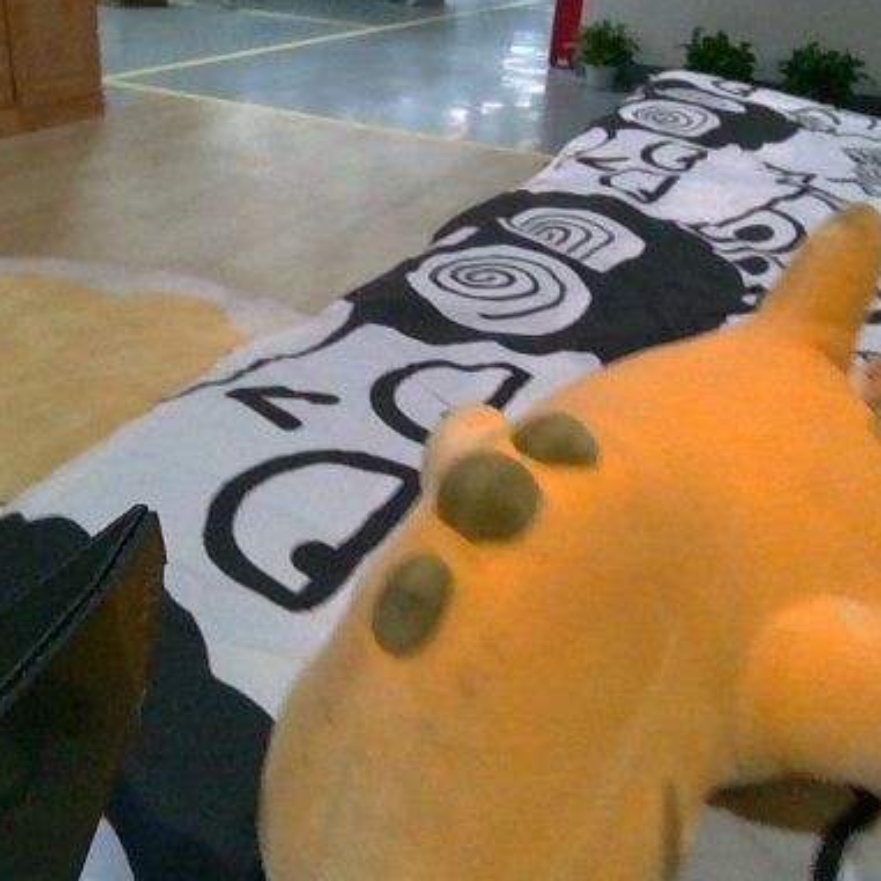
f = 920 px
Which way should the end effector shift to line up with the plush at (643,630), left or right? right
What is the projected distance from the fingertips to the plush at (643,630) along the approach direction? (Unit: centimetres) about 6.6 centimetres
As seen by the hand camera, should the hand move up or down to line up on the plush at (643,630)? down
